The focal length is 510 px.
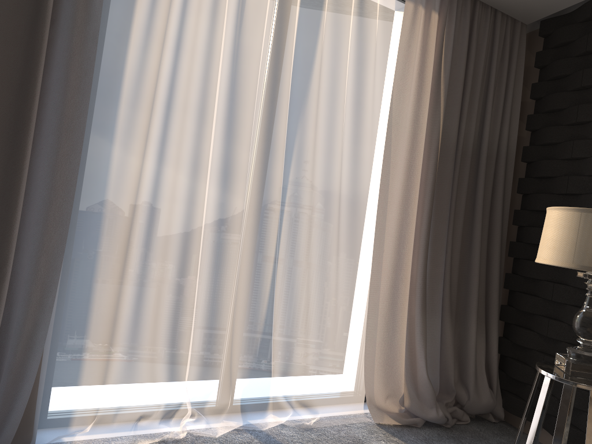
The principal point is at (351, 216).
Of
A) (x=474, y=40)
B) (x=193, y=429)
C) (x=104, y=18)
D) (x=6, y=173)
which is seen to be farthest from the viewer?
(x=474, y=40)

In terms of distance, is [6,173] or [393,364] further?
[393,364]

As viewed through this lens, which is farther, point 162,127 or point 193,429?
point 193,429

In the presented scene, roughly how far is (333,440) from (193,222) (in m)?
1.25

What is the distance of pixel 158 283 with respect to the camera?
2.19m

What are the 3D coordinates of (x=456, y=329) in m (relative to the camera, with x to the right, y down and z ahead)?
(0.63, 0.68, 3.07)

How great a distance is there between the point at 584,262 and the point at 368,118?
1.34 m

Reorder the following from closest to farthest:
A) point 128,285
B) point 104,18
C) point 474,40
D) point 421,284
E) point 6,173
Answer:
point 6,173, point 104,18, point 128,285, point 421,284, point 474,40

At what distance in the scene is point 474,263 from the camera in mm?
3015

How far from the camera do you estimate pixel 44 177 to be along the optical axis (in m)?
1.87

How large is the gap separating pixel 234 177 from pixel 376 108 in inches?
36.0

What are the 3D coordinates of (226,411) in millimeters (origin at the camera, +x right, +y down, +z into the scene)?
(-588, 915, 2387)

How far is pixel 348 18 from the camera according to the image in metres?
2.60

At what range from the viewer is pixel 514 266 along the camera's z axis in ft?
10.4

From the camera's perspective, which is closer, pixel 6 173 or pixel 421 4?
pixel 6 173

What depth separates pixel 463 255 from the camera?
312cm

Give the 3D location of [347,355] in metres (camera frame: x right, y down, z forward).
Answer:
(-0.02, 0.76, 2.78)

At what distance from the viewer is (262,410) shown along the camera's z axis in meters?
2.46

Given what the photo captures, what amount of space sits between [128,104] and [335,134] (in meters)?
0.98

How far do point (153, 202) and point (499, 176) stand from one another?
2058 millimetres

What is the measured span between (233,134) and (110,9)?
68cm

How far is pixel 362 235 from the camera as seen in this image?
2752 millimetres

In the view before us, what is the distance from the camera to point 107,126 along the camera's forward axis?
2060 mm
